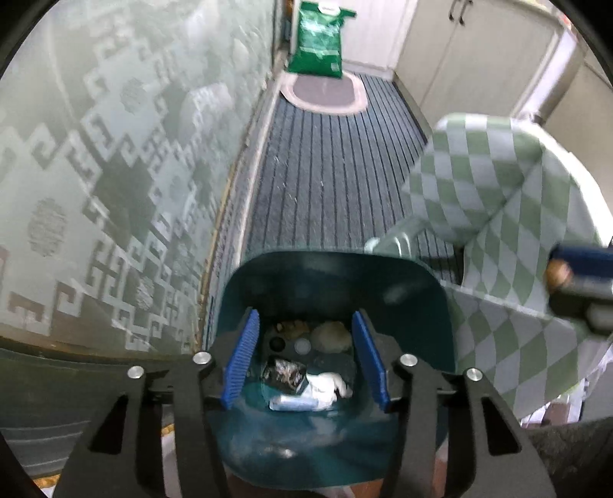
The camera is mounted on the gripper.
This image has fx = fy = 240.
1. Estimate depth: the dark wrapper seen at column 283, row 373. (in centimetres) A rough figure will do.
Roughly 39 centimetres.
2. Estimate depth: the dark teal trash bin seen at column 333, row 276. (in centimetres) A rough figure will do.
Roughly 26 centimetres.
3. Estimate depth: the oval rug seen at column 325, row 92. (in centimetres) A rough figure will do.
Roughly 84 centimetres.
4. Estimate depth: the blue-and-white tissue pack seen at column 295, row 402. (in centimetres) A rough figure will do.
Roughly 37 centimetres.
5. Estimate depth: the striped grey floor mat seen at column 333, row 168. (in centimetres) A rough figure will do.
Roughly 64 centimetres.
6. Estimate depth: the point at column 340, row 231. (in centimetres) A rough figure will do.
Roughly 56 centimetres.
